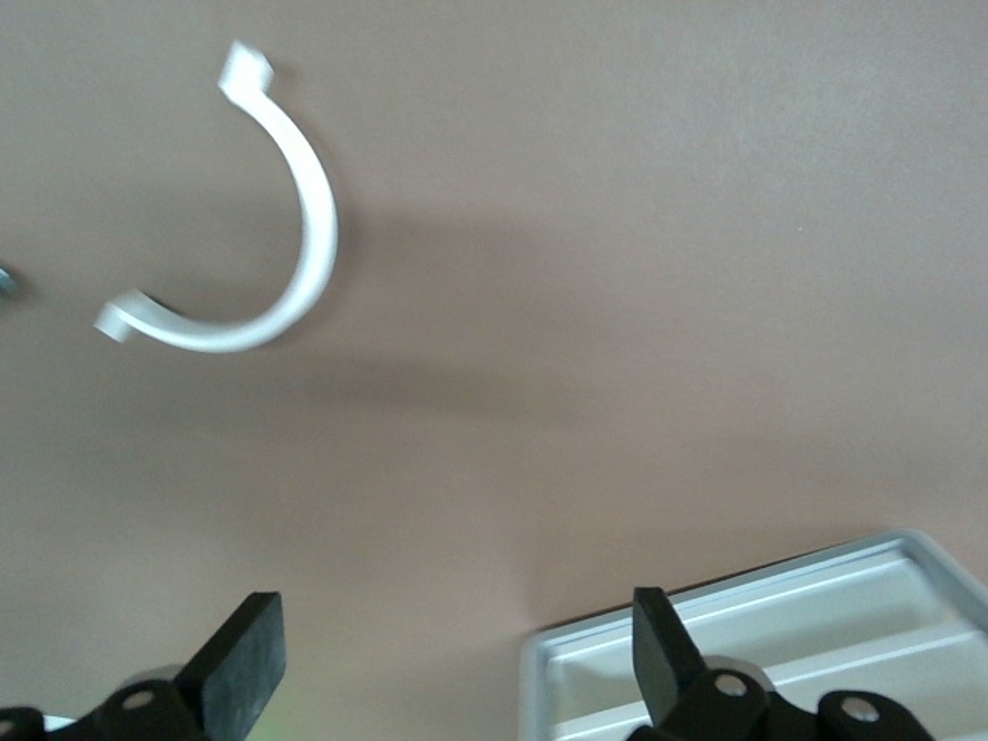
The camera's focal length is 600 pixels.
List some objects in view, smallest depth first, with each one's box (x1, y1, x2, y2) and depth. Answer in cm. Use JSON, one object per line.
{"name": "white curved plastic handle", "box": [96, 42, 338, 354], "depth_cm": 32.4}
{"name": "white plastic tray", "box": [520, 533, 988, 741], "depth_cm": 36.7}

